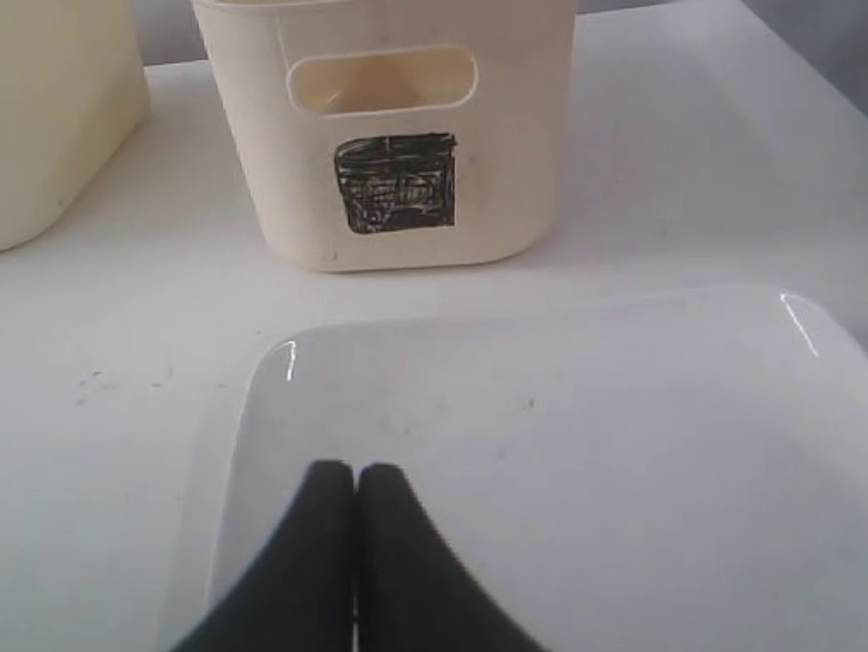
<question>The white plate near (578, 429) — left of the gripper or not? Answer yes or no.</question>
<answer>No</answer>
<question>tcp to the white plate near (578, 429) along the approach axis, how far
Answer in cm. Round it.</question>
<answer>20</answer>
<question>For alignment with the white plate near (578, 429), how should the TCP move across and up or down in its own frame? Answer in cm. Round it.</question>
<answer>right: 9, down: 10</answer>
